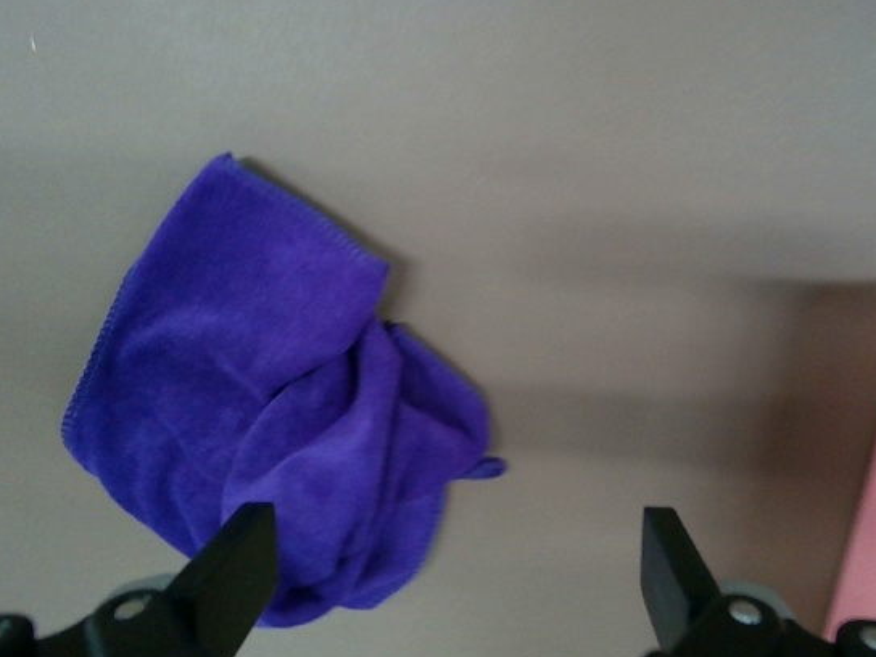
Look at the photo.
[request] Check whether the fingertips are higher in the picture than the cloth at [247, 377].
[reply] no
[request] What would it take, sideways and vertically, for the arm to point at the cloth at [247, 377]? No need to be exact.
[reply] left 109 mm and up 5 mm
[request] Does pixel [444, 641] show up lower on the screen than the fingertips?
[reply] yes
